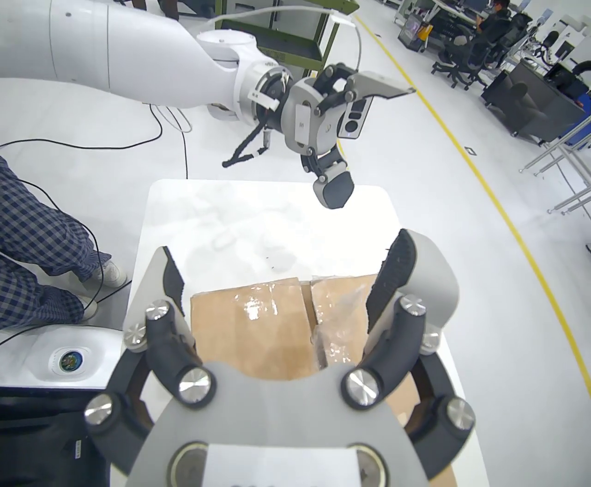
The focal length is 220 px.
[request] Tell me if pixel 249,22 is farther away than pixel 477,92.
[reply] nope
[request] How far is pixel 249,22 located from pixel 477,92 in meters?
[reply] About 4.0 metres.
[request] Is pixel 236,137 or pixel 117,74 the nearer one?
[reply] Going with pixel 117,74.
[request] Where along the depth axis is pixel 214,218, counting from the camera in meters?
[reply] Roughly 0.5 metres from the viewpoint.
